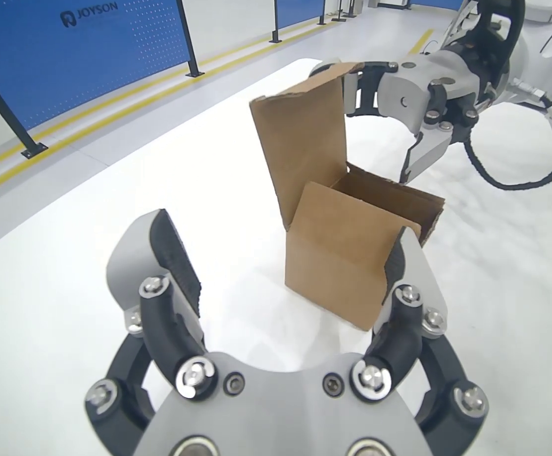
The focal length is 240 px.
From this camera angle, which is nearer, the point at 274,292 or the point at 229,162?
the point at 274,292

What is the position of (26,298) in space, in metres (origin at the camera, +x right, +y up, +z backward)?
(-0.235, -0.067, -0.218)

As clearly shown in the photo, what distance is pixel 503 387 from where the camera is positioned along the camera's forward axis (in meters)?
0.160

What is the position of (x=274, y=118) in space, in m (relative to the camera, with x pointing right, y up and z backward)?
(-0.001, 0.063, -0.132)

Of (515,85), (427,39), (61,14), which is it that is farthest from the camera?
(427,39)

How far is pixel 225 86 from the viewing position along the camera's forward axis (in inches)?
79.18

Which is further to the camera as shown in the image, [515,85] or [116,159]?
[116,159]

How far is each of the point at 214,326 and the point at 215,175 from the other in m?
0.196

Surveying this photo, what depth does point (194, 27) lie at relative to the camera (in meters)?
1.958

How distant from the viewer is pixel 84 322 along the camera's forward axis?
20.4 centimetres

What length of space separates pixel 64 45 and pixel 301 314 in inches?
82.60

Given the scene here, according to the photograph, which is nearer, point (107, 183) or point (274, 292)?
point (274, 292)

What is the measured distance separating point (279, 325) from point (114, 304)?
0.491ft

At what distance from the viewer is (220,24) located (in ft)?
7.007

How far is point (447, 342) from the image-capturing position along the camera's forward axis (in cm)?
7.8

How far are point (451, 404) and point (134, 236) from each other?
11.8 centimetres

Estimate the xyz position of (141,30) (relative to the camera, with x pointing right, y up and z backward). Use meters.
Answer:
(-1.003, 1.452, -1.630)

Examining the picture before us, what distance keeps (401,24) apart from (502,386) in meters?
5.085

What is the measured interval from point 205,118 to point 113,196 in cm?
21.2

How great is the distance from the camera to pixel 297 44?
2.781m

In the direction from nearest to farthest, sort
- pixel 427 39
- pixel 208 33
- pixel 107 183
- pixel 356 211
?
1. pixel 356 211
2. pixel 107 183
3. pixel 208 33
4. pixel 427 39

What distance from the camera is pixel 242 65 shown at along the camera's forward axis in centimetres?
235.4

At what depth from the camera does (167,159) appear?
346 millimetres
